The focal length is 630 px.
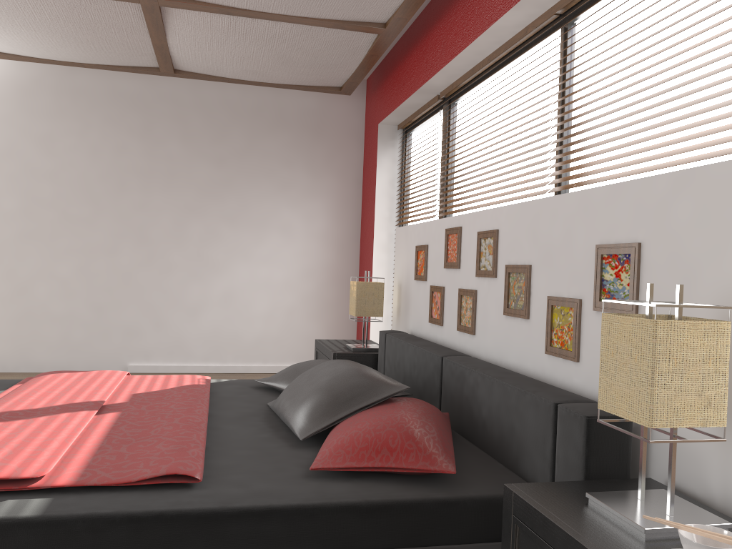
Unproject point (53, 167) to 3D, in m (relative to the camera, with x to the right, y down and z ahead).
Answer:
(-2.48, -0.85, 5.04)

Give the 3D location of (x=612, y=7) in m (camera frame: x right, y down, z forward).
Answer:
(0.96, -1.04, 2.48)

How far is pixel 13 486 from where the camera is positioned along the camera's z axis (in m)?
1.60

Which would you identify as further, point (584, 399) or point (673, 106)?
point (673, 106)

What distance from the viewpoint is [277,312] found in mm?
5457

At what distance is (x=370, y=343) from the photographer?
4.28 metres

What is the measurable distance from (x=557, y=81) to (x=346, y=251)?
9.81 feet

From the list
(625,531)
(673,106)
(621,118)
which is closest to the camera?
(625,531)

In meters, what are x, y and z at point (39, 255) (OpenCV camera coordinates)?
(-2.59, -0.15, 5.02)

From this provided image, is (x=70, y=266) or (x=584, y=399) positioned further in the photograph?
(x=70, y=266)

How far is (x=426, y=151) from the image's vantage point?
4655mm

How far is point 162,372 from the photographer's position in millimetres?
5230

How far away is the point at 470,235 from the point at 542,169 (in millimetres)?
433

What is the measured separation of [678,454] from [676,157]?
3.34ft

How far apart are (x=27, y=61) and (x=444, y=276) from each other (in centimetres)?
362

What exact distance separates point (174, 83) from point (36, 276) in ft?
6.23

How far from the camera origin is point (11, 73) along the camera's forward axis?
4.96m

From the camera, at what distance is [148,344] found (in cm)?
522

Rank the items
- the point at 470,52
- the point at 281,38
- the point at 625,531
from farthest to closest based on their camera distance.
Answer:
the point at 281,38 > the point at 470,52 > the point at 625,531

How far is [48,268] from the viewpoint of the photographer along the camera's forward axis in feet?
16.5

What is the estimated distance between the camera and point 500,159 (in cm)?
342

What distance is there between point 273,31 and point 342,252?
2174 millimetres

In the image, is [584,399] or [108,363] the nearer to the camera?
[584,399]
